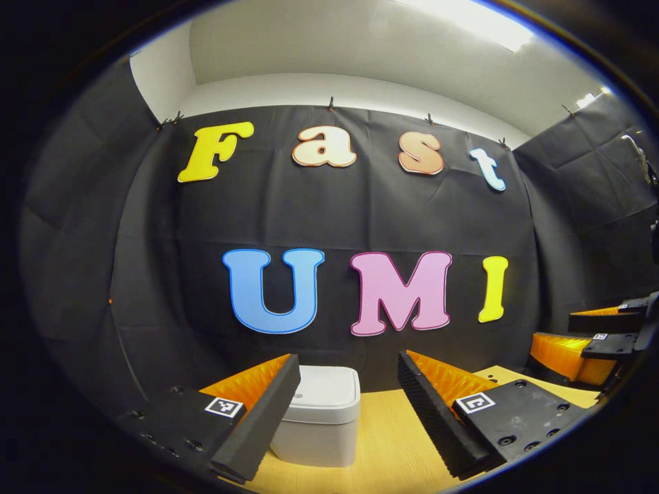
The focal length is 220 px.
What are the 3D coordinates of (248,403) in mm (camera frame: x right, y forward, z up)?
(-39, 71, -80)

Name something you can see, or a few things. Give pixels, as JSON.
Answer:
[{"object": "small white garbage bin", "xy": [319, 425]}, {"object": "wooden desktop", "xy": [388, 446]}]

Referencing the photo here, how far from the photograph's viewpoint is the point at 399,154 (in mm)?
766

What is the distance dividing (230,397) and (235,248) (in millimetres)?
665

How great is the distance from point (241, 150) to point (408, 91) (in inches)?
39.70

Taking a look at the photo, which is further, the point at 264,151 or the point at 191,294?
the point at 264,151

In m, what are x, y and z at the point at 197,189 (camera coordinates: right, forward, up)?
(-0.507, 0.704, 0.249)

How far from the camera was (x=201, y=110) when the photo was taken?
0.835 m

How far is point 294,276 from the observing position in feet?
2.228

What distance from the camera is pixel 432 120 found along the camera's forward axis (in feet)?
2.781

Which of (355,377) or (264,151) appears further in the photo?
(264,151)

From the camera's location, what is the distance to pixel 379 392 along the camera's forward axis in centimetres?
66.8

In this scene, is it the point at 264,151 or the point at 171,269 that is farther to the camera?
the point at 264,151

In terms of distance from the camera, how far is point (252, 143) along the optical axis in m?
0.750

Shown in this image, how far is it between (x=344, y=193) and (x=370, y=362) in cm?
67.9

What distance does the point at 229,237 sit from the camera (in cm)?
68.3

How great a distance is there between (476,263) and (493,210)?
29.2 centimetres

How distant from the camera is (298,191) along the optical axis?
0.729 m
